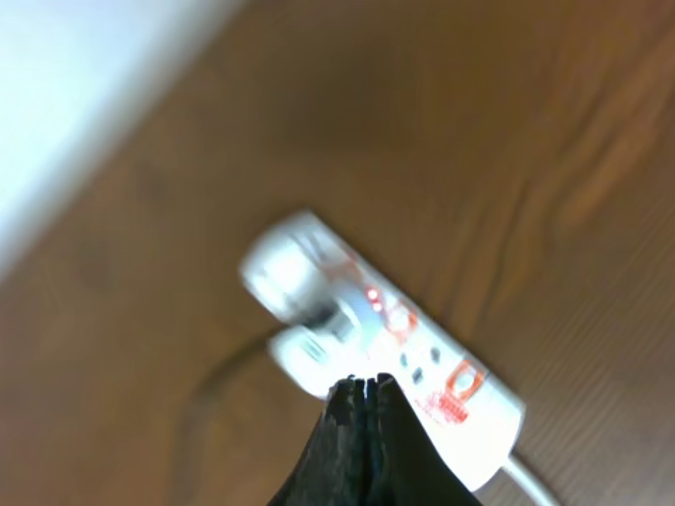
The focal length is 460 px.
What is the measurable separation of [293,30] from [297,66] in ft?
0.112

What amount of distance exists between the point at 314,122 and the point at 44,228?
26.9 cm

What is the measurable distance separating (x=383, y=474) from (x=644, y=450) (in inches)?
11.70

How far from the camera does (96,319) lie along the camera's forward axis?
1.297 ft

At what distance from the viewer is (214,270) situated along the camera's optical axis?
37.2 centimetres

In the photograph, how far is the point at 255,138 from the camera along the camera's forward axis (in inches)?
14.92

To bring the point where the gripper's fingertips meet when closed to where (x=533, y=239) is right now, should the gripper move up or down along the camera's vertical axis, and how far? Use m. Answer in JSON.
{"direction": "up", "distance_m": 0.044}

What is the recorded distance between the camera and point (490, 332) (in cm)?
31.0

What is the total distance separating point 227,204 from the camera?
0.378 meters

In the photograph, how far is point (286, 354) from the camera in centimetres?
28.6

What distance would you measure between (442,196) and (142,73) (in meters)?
0.276

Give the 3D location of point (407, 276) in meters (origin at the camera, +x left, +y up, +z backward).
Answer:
(-0.051, -0.017, -0.331)

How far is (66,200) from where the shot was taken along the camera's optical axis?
42.1cm

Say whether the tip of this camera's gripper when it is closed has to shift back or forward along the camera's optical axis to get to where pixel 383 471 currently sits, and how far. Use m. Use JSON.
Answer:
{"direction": "back", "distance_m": 0.032}

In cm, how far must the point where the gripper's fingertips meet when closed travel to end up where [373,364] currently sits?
21.0

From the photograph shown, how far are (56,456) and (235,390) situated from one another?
174 millimetres

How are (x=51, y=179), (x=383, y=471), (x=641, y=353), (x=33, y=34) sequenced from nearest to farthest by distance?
(x=383, y=471) < (x=641, y=353) < (x=33, y=34) < (x=51, y=179)

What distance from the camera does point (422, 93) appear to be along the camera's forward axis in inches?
13.64

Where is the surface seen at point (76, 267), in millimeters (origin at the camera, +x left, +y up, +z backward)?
(230, -13, -408)

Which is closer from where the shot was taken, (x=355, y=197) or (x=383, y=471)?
(x=383, y=471)

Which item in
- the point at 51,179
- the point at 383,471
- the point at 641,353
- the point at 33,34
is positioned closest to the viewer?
the point at 383,471

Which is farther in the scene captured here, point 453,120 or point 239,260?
point 239,260

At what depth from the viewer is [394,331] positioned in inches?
11.81

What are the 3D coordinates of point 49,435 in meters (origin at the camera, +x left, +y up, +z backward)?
(0.244, -0.155, -0.392)

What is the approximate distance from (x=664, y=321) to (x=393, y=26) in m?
0.289

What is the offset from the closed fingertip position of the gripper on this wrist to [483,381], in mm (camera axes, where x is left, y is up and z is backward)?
(-91, -48, -193)

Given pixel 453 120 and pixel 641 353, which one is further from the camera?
pixel 453 120
